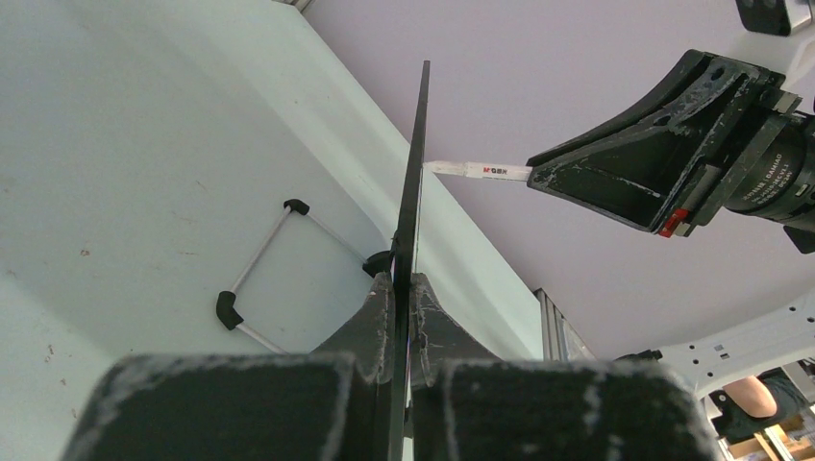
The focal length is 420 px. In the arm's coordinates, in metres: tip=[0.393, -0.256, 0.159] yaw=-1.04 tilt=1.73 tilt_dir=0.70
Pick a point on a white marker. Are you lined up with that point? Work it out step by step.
White marker: pixel (477, 170)
Going straight down, the gripper lands at: (192, 438)
Offset right in the image ≈ 0.051 m
Offset up in the image ≈ 0.135 m
Image right, in the arm's axes = (cos(yaw), sin(yaw)) = (cos(-1.04), sin(-1.04)) = (0.506, -0.862)
Image up, in the arm's axes = (-sin(yaw), cos(yaw)) = (0.862, 0.506)
Move = offset right × image right + offset up × image up = 0.051 × (0.506, -0.862) + 0.135 × (0.862, 0.506) = (0.142, 0.024) m
New position = tip + move = (0.393, -0.256) + (0.142, 0.024) = (0.535, -0.232) m
Length of the move = √(0.142² + 0.024²) = 0.144 m
Lined up (within 0.02 m)? 0.144 ≥ 0.02, so no
